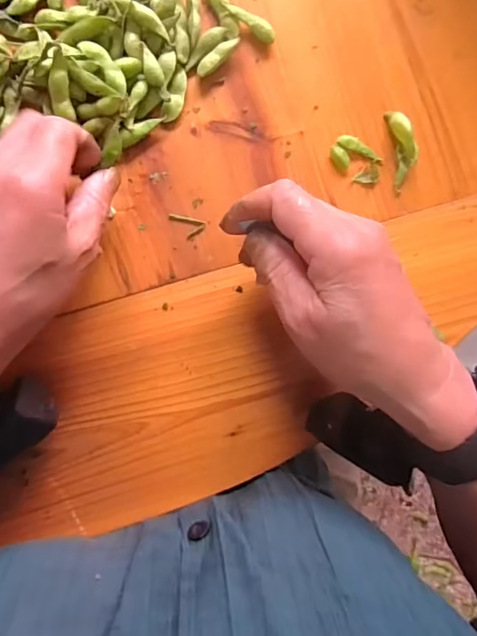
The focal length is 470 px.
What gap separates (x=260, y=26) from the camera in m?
0.287

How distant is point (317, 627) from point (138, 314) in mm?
183

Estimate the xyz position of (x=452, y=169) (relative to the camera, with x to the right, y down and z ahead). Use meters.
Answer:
(0.148, -0.105, 0.322)

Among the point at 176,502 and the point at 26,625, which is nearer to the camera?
the point at 26,625

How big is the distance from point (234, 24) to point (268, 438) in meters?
0.276

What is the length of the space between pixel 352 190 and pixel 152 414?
199 mm

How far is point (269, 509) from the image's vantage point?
27.7 cm

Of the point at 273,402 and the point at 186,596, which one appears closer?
the point at 186,596

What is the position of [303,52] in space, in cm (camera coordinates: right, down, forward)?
(4.5, -18.3, 30.1)

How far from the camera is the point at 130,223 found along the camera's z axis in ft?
0.966

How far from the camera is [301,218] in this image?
22.2 centimetres

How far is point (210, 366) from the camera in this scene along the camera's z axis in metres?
0.311

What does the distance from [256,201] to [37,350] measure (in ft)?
0.537

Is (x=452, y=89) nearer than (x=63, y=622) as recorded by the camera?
No

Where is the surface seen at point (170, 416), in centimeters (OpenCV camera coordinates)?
(-4.5, 6.1, 31.1)

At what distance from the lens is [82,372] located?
0.297 metres

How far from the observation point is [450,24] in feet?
1.033

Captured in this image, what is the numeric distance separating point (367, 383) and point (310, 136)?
170 millimetres

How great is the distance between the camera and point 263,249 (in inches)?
9.67

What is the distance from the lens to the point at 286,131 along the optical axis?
304mm

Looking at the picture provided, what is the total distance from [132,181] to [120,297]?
7.6 cm
